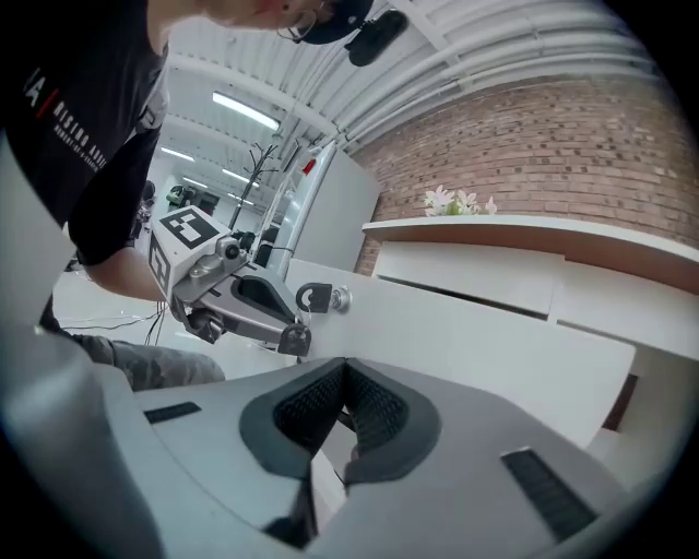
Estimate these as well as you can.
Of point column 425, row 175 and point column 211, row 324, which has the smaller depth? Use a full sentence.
In the depth comparison of point column 425, row 175 and point column 211, row 324, the closer one is point column 211, row 324.
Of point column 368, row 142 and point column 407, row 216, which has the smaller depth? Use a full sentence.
In the depth comparison of point column 368, row 142 and point column 407, row 216, the closer one is point column 407, row 216.
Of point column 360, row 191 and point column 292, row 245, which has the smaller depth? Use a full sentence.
In the depth comparison of point column 360, row 191 and point column 292, row 245, the closer one is point column 292, row 245.
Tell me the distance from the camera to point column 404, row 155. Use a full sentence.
From where the picture was taken, point column 404, row 155 is about 1302 mm away.
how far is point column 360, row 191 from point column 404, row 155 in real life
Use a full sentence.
Taking depth into account, point column 404, row 155 and point column 360, row 191 are 641 mm apart.
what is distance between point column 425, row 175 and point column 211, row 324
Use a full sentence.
The segment joining point column 425, row 175 and point column 211, row 324 has a length of 1423 mm.
